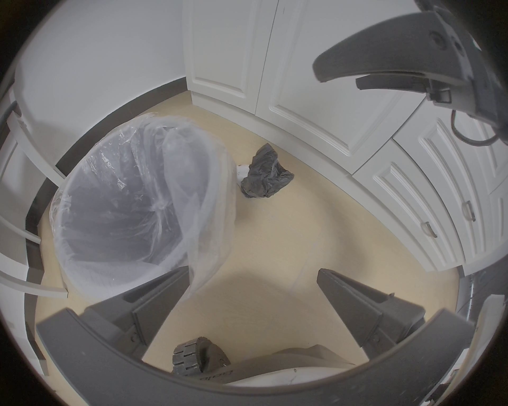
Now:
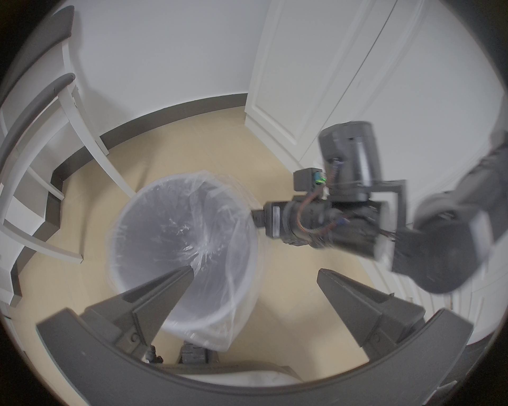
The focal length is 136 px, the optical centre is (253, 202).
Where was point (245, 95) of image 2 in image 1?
[184, 78]
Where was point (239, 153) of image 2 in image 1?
hidden
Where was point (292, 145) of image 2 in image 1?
[242, 100]
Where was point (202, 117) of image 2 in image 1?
[148, 112]
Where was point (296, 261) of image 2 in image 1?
[285, 217]
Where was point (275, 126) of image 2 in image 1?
[219, 89]
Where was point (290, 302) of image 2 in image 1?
[294, 266]
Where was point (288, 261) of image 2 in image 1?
[276, 220]
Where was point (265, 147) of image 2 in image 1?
[219, 116]
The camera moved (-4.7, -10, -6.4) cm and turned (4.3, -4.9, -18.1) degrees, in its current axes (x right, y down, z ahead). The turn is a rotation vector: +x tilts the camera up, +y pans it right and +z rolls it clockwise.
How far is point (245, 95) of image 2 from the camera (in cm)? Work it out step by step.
Match in image 1: (184, 78)
Lens distortion: too large to triangulate
Estimated depth ≈ 74.7 cm
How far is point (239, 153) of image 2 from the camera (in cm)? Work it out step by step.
Match in image 1: hidden, so can't triangulate
Estimated depth ≈ 60.1 cm
